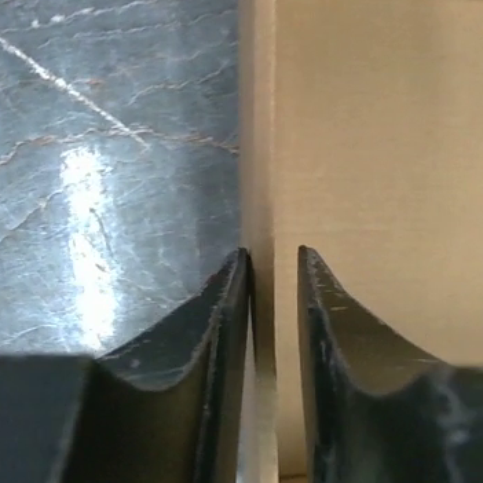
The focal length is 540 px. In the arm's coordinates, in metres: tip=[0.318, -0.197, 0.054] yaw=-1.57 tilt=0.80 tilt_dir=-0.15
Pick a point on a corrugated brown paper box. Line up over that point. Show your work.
Corrugated brown paper box: at (478, 39)
Going straight down, the gripper lands at: (273, 262)
Error right in the image ≈ 0.079 m
Error up in the image ≈ 0.070 m
Image right, in the arm's axes = (cos(yaw), sin(yaw)) = (cos(-1.57), sin(-1.57)) = (0.001, -1.000)
Image up, in the arm's axes = (-sin(yaw), cos(yaw)) = (1.000, 0.001)
Move = error right · image right + error up · image up = 0.079 · (0.001, -1.000) + 0.070 · (1.000, 0.001) = (0.070, -0.079) m
New position = tip + move = (0.318, -0.197) + (0.070, -0.079) = (0.388, -0.276) m
Distance to move = √(0.070² + (-0.079)²) = 0.106 m
Lined up to begin with (within 0.02 m)? 0.106 ≥ 0.02, so no
